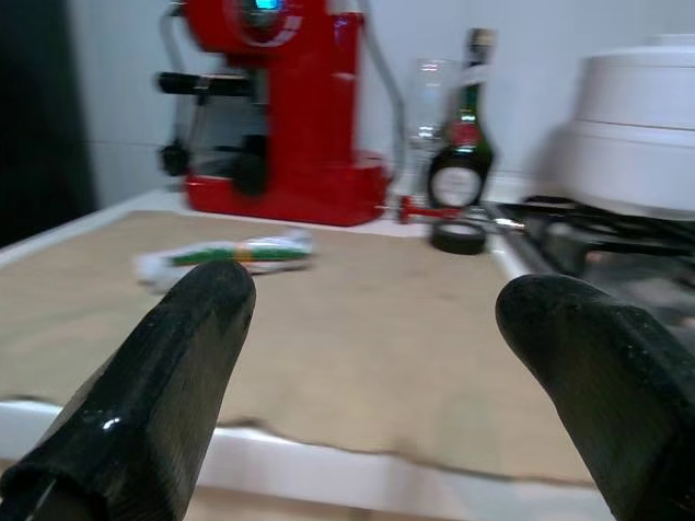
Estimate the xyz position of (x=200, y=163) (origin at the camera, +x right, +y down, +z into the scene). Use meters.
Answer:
(-0.196, -0.129, 0.586)

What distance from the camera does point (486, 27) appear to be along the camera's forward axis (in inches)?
23.85

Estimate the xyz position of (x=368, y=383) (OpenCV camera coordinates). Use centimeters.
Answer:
(1.1, 6.6, 23.7)

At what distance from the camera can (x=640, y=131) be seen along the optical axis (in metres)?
0.453

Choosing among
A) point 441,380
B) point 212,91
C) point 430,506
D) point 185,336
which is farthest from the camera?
point 212,91

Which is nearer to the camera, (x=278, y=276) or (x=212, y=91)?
(x=278, y=276)

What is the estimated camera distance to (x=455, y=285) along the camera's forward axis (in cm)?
37.5

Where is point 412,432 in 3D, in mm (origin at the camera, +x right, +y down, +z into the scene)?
(30, 80, 206)

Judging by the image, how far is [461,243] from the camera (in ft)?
1.473

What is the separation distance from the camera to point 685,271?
38.1 centimetres

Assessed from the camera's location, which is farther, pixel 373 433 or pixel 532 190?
pixel 532 190

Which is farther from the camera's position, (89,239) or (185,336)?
(89,239)

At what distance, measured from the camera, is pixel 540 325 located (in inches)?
3.49

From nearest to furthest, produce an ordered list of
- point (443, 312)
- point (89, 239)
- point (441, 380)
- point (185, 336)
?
point (185, 336) → point (441, 380) → point (443, 312) → point (89, 239)

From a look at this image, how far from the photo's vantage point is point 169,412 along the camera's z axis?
0.201 ft

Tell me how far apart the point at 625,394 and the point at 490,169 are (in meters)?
0.562

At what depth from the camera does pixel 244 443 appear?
0.643 feet

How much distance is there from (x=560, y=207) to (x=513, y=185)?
118 mm

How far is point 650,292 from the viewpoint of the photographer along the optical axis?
360mm

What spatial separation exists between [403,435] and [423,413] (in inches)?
0.76

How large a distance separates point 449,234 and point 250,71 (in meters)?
0.306

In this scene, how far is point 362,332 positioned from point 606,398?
0.723 feet

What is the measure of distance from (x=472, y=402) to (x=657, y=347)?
0.575ft
